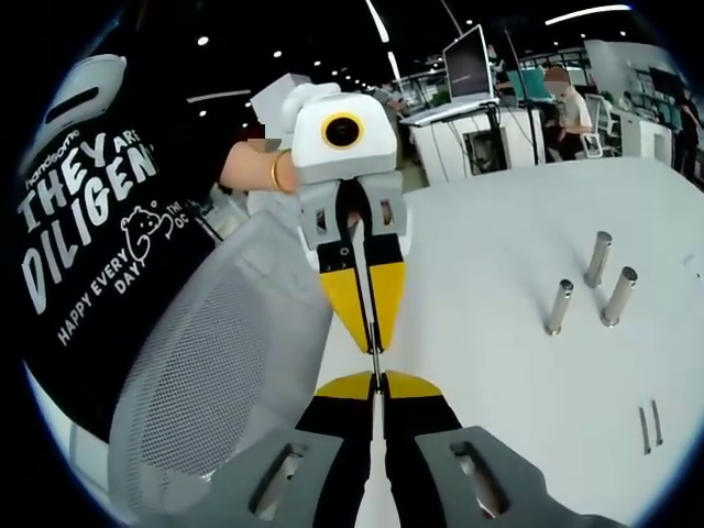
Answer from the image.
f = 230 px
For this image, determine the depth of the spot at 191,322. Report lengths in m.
around 0.197m

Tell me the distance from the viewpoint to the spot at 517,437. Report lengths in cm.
around 11.6cm

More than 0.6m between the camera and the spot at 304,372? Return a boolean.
false

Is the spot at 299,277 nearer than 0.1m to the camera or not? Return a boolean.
false

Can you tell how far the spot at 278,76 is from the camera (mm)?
around 2846mm

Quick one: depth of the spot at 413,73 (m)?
around 3.218m

